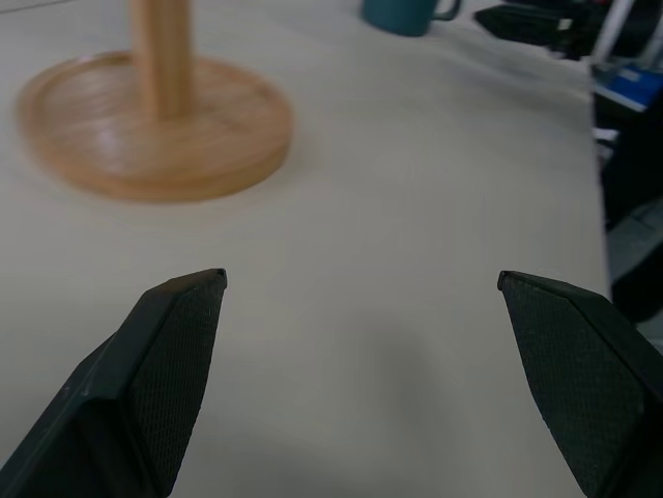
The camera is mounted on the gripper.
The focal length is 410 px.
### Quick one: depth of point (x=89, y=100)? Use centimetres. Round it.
20 cm

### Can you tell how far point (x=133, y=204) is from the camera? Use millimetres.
175 mm

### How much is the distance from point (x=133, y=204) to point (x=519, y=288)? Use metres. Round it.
0.15 m

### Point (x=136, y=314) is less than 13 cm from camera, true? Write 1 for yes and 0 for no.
1

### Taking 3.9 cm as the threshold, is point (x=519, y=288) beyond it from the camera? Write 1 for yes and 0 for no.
1

